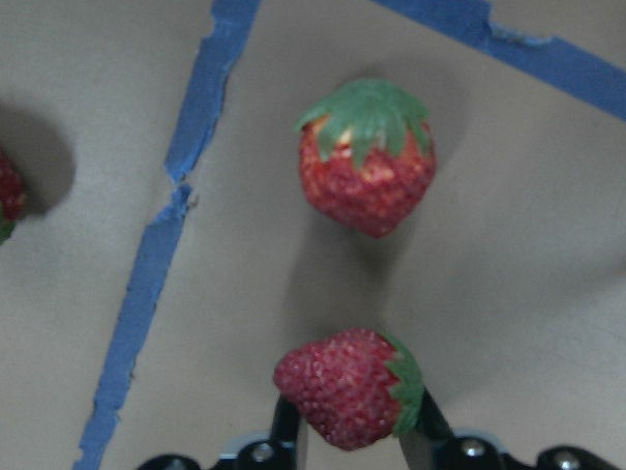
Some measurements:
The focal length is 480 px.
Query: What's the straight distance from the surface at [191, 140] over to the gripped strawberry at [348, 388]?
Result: 2.9 in
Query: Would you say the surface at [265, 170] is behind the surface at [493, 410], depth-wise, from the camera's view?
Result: nope
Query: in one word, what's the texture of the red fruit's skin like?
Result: bumpy
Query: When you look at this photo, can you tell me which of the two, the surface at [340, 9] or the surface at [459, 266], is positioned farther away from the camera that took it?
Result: the surface at [459, 266]
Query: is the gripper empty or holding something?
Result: holding a strawberry
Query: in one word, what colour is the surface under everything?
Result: grey
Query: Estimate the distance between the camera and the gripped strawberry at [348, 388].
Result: 4.7 in
